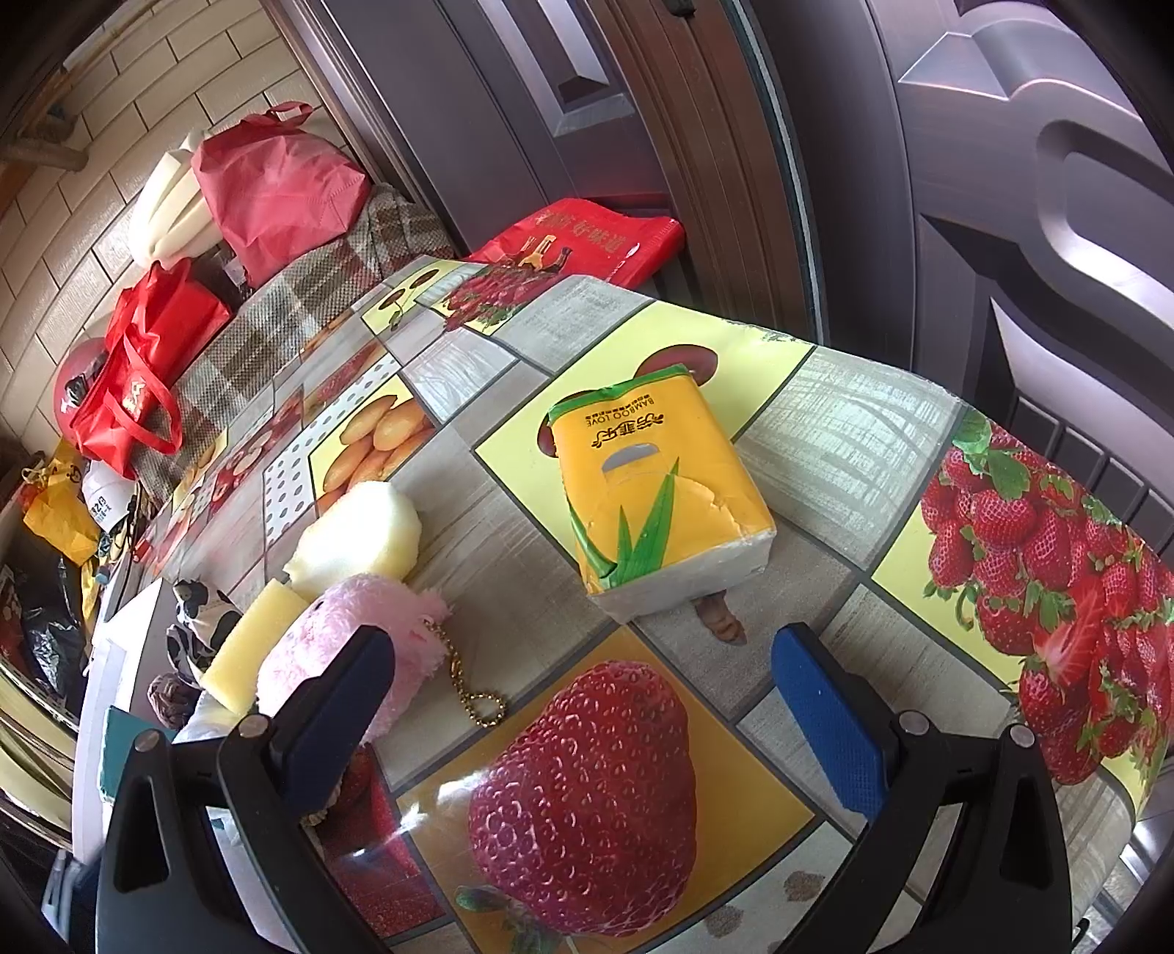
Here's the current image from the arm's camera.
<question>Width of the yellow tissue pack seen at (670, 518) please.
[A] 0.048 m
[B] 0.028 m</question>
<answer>[A] 0.048 m</answer>
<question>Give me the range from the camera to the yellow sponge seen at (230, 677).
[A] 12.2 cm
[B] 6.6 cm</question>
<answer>[A] 12.2 cm</answer>
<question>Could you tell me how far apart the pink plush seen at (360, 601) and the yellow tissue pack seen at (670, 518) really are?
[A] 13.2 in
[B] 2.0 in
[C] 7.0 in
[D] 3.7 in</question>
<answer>[D] 3.7 in</answer>
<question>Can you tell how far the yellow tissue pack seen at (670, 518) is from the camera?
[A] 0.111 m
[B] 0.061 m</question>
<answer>[A] 0.111 m</answer>
